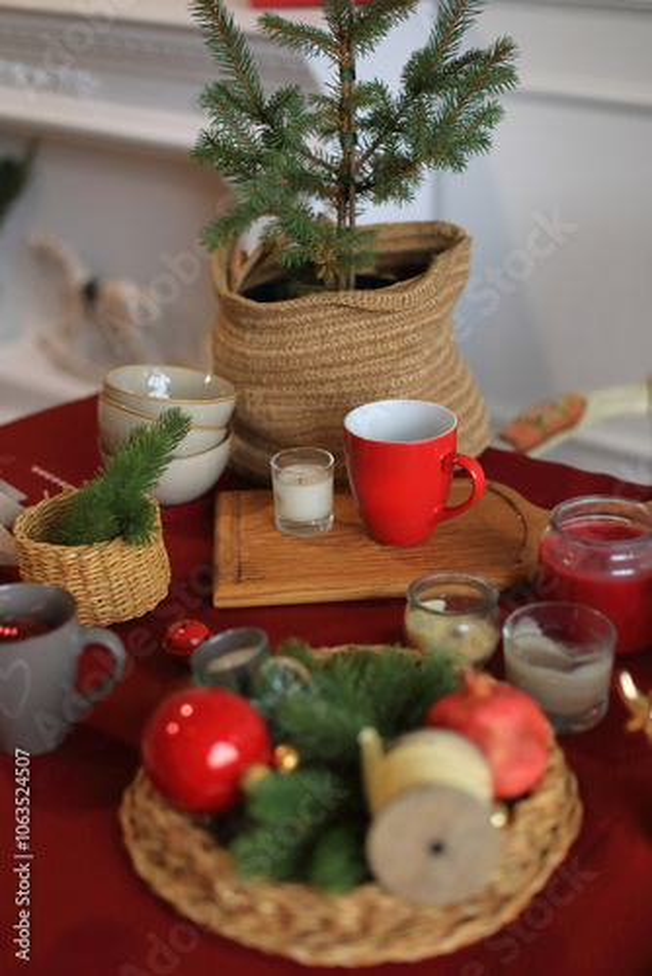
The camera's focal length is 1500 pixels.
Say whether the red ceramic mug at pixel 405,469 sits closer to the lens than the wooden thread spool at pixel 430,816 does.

no

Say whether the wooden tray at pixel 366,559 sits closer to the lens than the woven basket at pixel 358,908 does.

no

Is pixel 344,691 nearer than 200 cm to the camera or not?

yes

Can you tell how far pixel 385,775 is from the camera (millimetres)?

Pixel 385,775 sits about 891 mm away.

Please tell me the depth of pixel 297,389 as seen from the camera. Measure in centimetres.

Around 139.8 cm.

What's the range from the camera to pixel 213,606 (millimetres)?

Its depth is about 1244 mm.

